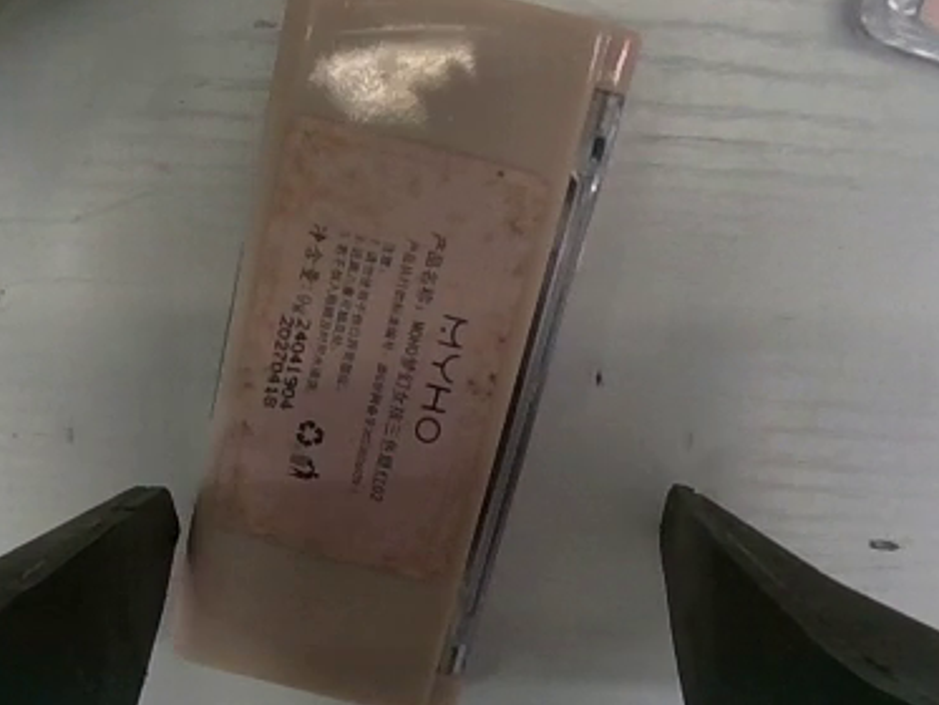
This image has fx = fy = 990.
hand lined up w/ the pink palette at (x=406, y=318) to within 0.014 m?
(A) Yes (B) No
B
